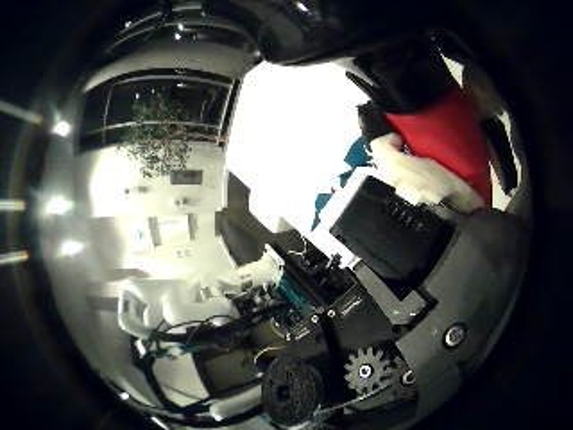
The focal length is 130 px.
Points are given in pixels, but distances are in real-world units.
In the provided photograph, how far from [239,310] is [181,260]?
144.15 inches

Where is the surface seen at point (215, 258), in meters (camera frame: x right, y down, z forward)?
(-1.935, 1.291, 3.435)

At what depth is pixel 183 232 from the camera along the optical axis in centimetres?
312.1

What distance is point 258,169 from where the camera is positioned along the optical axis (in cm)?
71.2

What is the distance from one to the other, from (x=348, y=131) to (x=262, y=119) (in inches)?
21.48

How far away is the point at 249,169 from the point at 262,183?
18.5 cm

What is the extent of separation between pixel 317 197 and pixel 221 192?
137.63 inches

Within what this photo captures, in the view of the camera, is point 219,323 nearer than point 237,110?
Yes

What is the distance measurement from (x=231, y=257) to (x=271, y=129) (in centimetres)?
355.0

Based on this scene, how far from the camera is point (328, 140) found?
1.253 ft

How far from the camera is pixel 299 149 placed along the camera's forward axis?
479mm

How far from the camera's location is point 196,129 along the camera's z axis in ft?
8.89

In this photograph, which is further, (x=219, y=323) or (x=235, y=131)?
(x=235, y=131)

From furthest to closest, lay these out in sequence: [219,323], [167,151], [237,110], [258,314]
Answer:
[167,151] → [237,110] → [258,314] → [219,323]

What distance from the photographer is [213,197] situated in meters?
3.27

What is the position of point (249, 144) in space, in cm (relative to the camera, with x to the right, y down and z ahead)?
(-22.2, -43.8, 78.9)

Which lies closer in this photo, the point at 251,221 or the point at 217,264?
the point at 251,221

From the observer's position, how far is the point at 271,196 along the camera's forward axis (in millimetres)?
637

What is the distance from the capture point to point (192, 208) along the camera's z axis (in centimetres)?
302.5

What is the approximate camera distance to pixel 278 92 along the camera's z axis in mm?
543

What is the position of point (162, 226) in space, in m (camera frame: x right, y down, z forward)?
(-3.132, 0.350, 2.680)

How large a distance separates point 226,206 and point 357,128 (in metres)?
3.60

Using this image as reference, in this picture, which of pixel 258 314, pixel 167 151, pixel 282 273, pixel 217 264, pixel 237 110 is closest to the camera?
pixel 258 314
